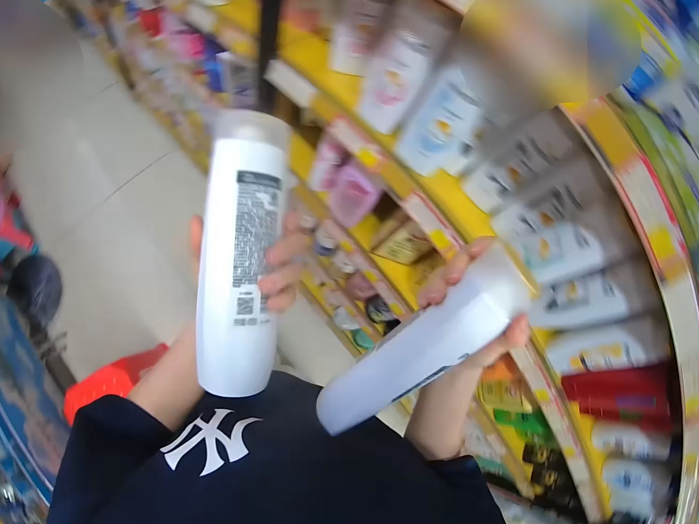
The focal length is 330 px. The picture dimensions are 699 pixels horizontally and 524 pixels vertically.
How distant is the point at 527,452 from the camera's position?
2.184 feet

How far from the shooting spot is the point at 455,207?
1.431ft

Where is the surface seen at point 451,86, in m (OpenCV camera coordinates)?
(0.115, -0.184, 0.297)

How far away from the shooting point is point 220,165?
208 millimetres

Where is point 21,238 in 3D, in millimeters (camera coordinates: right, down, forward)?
(-1669, -179, 1047)

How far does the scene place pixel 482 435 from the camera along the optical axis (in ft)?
2.434

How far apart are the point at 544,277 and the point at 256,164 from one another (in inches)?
13.42

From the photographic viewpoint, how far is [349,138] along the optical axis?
1.471ft

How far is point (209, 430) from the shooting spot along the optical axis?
8.50 inches

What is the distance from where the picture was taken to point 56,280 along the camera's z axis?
1.024 metres

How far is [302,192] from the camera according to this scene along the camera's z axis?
2.299ft

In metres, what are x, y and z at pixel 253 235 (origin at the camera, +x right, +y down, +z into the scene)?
(-0.065, -0.019, 0.216)

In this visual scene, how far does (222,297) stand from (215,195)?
0.233ft

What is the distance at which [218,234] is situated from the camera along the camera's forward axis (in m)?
0.208

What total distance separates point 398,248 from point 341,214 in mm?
136
